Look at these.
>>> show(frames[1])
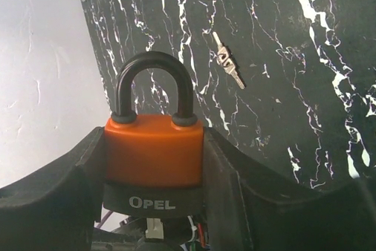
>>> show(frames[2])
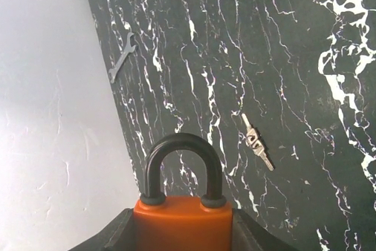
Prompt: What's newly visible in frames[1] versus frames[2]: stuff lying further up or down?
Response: down

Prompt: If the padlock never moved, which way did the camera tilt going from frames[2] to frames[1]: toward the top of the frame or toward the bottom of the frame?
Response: toward the bottom of the frame

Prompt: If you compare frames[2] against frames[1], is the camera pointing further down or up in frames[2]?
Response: up

